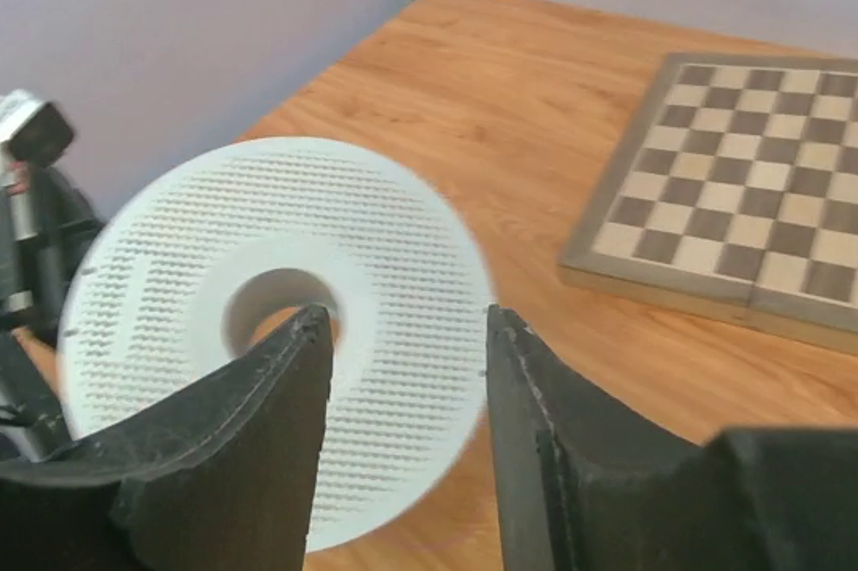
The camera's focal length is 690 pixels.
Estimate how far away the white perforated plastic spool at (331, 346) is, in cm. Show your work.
Real span ≈ 19.5 cm
Endpoints: (103, 233), (478, 419)
Apparent span = √((478 - 103)² + (419 - 233)²) = 419 px
Distance = focal length × real span / apparent span = 690 × 19.5 / 419 = 32.1 cm
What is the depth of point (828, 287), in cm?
45.3
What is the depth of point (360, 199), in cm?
33.5
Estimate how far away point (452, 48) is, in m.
0.841
